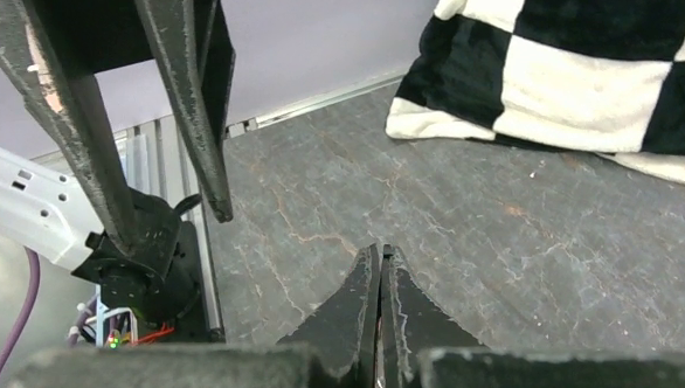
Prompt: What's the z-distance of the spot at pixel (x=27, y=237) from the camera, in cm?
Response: 40.8 cm

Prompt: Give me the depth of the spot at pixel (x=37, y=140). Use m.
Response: 0.726 m

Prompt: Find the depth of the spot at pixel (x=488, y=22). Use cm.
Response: 55.3 cm

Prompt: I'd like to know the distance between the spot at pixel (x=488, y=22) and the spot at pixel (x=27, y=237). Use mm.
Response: 485 mm

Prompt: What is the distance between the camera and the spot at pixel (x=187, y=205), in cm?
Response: 54.1 cm

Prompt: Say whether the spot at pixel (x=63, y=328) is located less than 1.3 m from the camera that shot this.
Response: yes

